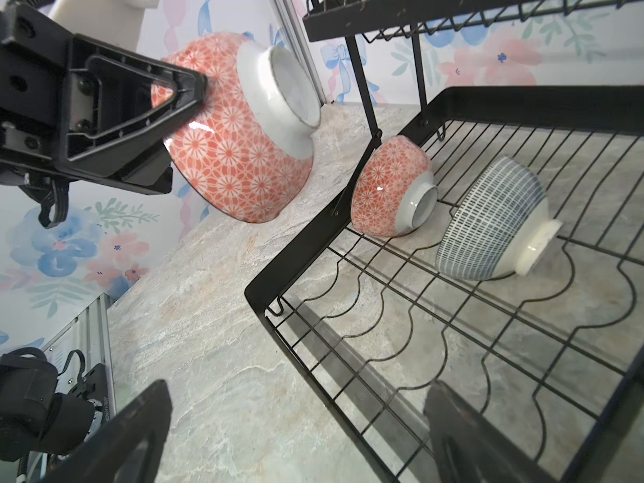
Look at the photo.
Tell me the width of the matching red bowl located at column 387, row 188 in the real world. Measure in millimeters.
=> 91 millimeters.
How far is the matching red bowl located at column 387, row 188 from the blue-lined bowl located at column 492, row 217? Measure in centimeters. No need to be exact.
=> 10 centimeters.
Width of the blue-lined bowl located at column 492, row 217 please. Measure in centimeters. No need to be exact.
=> 7 centimeters.
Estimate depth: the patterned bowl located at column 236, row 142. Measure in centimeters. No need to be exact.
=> 14 centimeters.
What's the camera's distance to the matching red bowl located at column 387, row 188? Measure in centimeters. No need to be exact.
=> 28 centimeters.
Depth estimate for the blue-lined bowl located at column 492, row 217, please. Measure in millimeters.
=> 214 millimeters.
